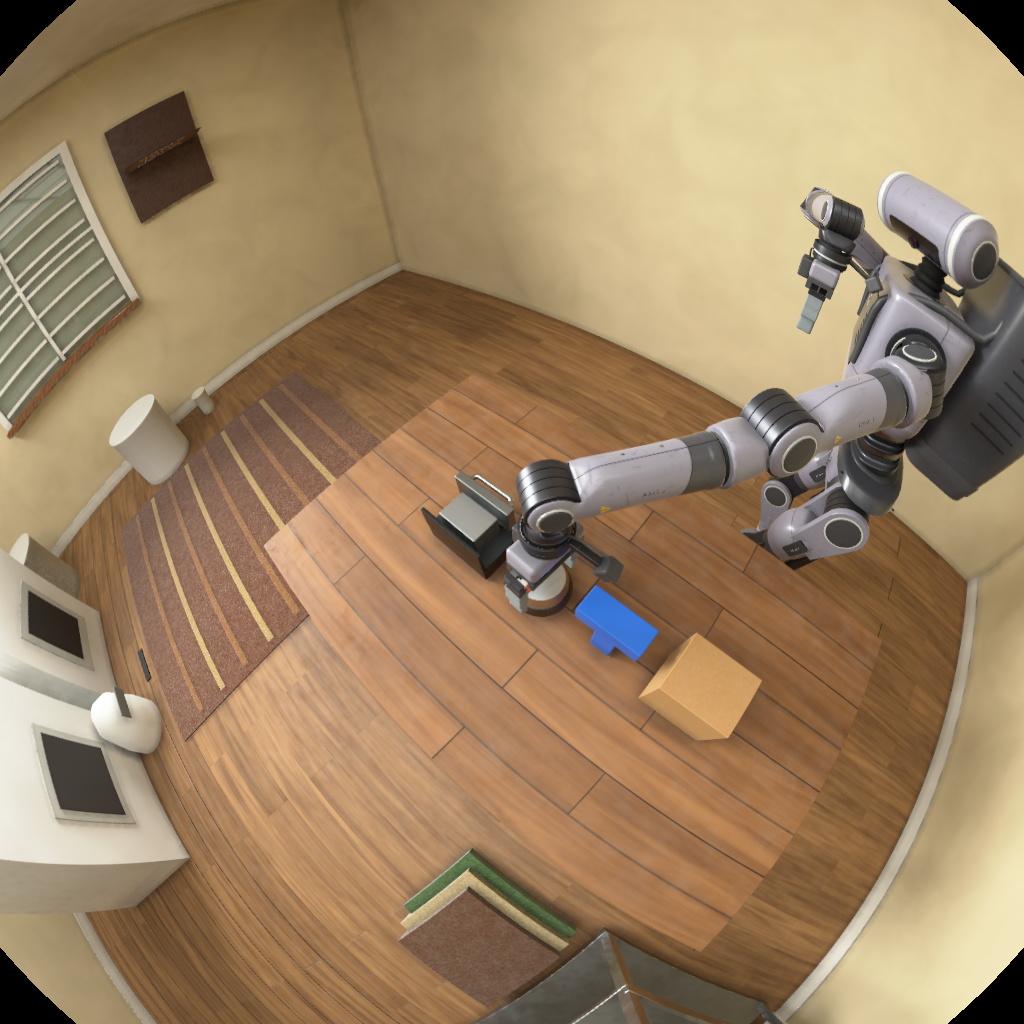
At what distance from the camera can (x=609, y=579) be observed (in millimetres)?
448

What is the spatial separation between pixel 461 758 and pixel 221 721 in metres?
1.411

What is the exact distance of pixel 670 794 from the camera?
0.502 metres

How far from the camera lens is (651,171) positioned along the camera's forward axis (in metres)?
1.309

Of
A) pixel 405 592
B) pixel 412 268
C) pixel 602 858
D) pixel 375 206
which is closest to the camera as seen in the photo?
pixel 602 858

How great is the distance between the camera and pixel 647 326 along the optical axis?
79.63 inches

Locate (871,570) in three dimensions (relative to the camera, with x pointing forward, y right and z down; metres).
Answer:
(1.363, 1.692, 0.275)

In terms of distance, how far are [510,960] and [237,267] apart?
3.945 m

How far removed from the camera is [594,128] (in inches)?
50.43

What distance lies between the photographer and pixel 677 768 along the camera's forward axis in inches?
20.64

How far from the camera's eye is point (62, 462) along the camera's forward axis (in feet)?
5.280

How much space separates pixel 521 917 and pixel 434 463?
53.46 inches

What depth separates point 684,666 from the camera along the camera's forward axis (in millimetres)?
498

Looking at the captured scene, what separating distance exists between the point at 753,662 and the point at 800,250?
1.634m

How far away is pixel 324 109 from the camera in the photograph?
1660mm

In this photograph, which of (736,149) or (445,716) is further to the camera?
(736,149)

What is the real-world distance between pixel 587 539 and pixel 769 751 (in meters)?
0.529

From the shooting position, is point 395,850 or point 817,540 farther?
point 395,850

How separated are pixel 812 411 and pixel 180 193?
3.280m

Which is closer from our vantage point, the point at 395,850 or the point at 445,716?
the point at 445,716

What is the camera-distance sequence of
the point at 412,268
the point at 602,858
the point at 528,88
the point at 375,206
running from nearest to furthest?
the point at 602,858 < the point at 528,88 < the point at 375,206 < the point at 412,268

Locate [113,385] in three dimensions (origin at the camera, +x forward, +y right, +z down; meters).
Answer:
(1.758, -2.802, -0.889)

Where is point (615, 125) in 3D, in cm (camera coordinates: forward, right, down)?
(121.1, 47.5, -177.2)
